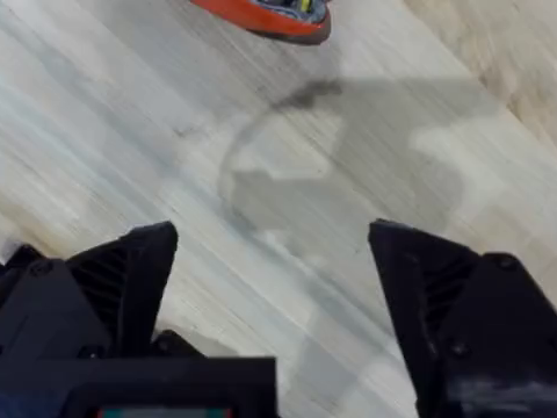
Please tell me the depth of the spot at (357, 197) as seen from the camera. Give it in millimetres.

Approximately 398 millimetres

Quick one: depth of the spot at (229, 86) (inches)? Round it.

Approximately 15 inches

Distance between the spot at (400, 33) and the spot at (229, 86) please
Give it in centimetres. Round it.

Approximately 15 centimetres

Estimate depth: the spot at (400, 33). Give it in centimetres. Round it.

Approximately 35 centimetres

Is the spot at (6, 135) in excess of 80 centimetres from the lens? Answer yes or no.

No

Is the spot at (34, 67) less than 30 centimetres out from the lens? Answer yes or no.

No

